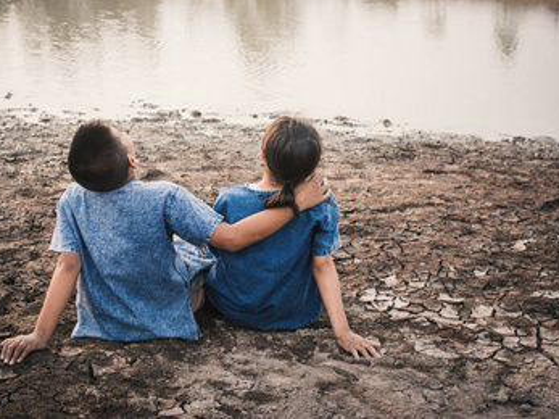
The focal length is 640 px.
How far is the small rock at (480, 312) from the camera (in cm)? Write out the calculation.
Opposite edges: (471, 310), (493, 314)
True span: about 9.8 cm
Span in the image = sqrt((493 - 471)^2 + (314 - 310)^2) = 22 px
Distance = focal length * true span / span in the image = 640 * 9.8 / 22 = 285.1 cm
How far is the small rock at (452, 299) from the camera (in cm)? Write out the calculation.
Opposite edges: (437, 295), (464, 302)
True span: about 12.8 cm
Span in the image = sqrt((464 - 437)^2 + (302 - 295)^2) = 28 px
Distance = focal length * true span / span in the image = 640 * 12.8 / 28 = 292.6 cm
